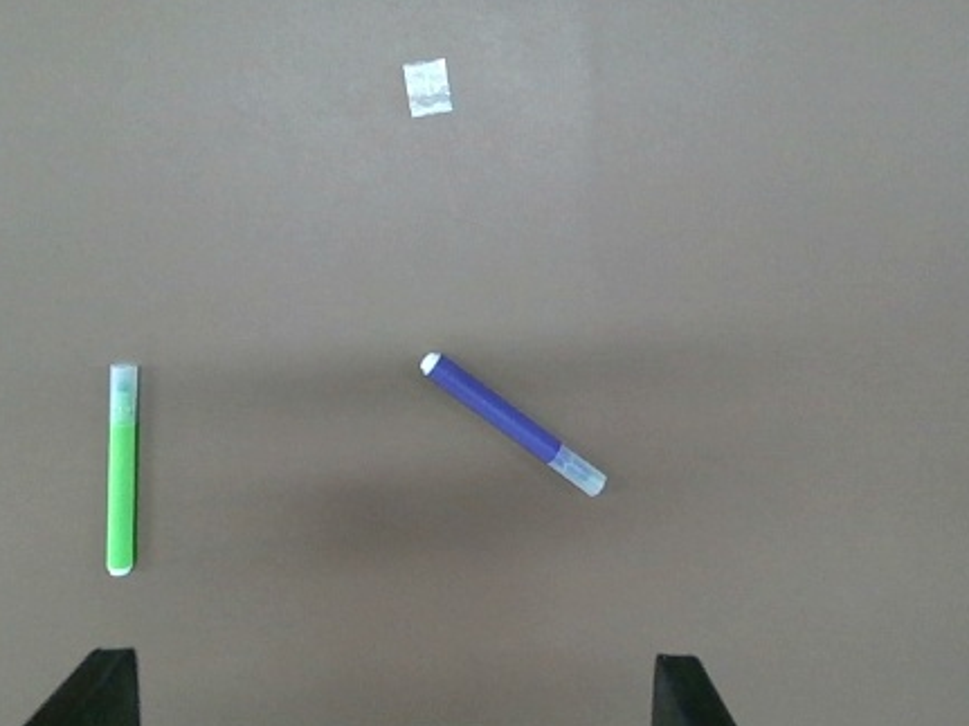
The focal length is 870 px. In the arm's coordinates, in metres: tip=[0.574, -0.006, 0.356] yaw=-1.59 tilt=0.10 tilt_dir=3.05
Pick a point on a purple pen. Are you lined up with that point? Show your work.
Purple pen: pixel (439, 367)
Where the gripper would land: (441, 333)
Error right in the image: about -0.002 m
Error up in the image: about -0.019 m
Image right, in the arm's axes = (cos(yaw), sin(yaw)) = (cos(-1.59), sin(-1.59)) = (-0.019, -1.000)
Image up, in the arm's axes = (-sin(yaw), cos(yaw)) = (1.000, -0.019)
Move = error right * image right + error up * image up = -0.002 * (-0.019, -1.000) + (-0.019) * (1.000, -0.019) = (-0.019, 0.002) m
New position = tip + move = (0.574, -0.006) + (-0.019, 0.002) = (0.555, -0.004) m
Length of the move = sqrt((-0.019)^2 + 0.002^2) = 0.019 m
Lined up (within 0.02 m)? 0.019 < 0.02, so yes
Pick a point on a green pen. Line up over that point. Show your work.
Green pen: pixel (120, 374)
Where the gripper would land: (441, 333)
Error right in the image: about -0.193 m
Error up in the image: about -0.020 m
Image right, in the arm's axes = (cos(yaw), sin(yaw)) = (cos(-1.59), sin(-1.59)) = (-0.019, -1.000)
Image up, in the arm's axes = (-sin(yaw), cos(yaw)) = (1.000, -0.019)
Move = error right * image right + error up * image up = -0.193 * (-0.019, -1.000) + (-0.020) * (1.000, -0.019) = (-0.016, 0.193) m
New position = tip + move = (0.574, -0.006) + (-0.016, 0.193) = (0.558, 0.187) m
Length of the move = sqrt((-0.016)^2 + 0.193^2) = 0.194 m
Already lined up (within 0.02 m)? 0.194 >= 0.02, so no
